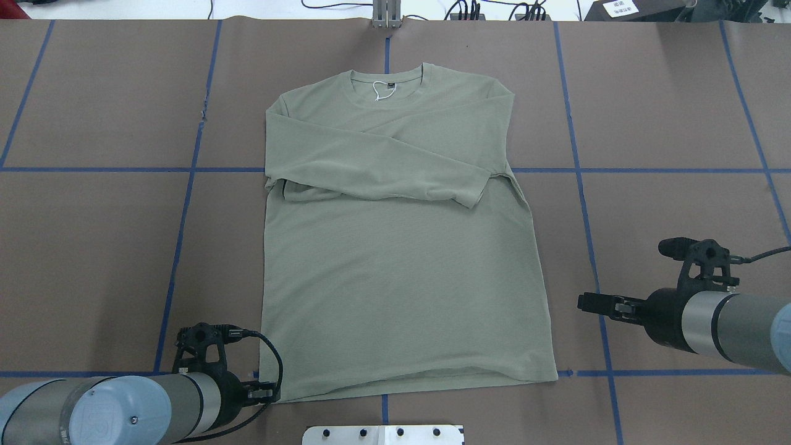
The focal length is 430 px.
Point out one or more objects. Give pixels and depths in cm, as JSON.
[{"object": "aluminium frame post", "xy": [386, 13], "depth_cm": 99.0}, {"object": "black power adapter", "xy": [600, 10], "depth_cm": 111.5}]
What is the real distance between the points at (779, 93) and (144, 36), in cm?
147.1
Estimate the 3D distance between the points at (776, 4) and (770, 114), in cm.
48.2
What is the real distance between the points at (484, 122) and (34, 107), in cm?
97.5
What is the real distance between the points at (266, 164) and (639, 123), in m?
0.805
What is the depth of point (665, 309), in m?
0.521
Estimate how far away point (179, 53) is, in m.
0.995
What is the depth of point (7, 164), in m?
0.891
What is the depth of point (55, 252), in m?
0.825
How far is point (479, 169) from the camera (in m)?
0.892
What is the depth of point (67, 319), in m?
0.788
